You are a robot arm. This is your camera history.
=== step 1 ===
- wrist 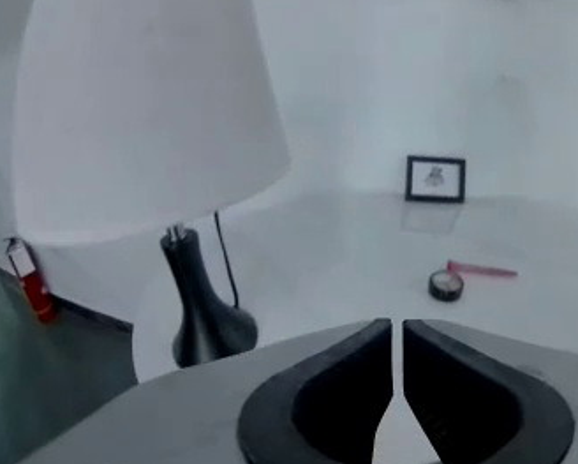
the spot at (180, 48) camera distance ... 12.4cm
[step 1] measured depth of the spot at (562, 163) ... 44.1cm
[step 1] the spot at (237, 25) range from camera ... 14.0cm
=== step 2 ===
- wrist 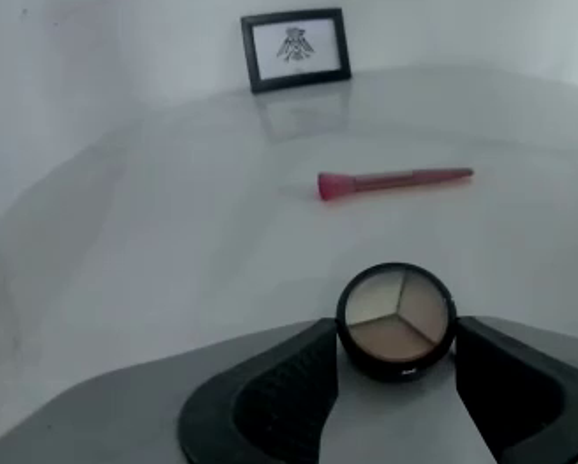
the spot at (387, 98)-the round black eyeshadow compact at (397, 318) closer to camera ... The round black eyeshadow compact at (397, 318)
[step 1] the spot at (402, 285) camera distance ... 35.7cm
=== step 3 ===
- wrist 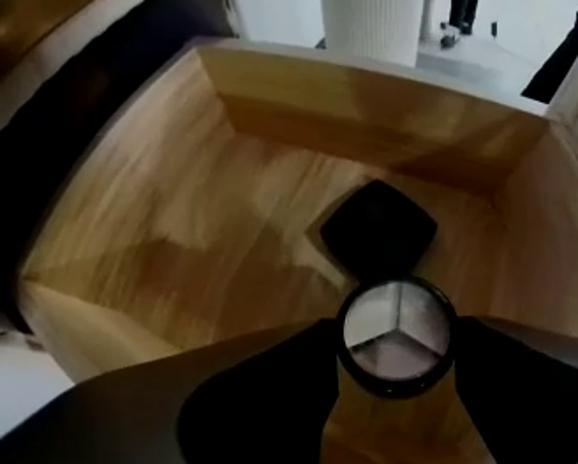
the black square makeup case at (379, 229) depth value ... 18.7cm
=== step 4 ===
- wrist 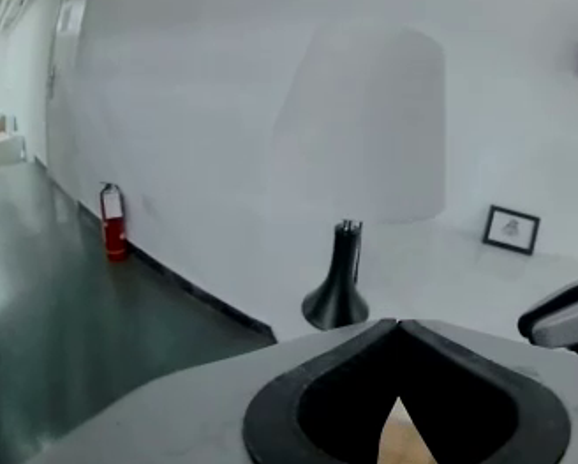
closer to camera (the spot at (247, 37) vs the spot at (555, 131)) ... The spot at (555, 131)
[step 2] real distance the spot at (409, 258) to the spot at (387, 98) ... 25.2cm
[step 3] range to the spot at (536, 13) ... 105.4cm
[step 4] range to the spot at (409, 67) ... 17.9cm
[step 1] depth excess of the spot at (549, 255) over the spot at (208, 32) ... 20.1cm
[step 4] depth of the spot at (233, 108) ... 99.0cm
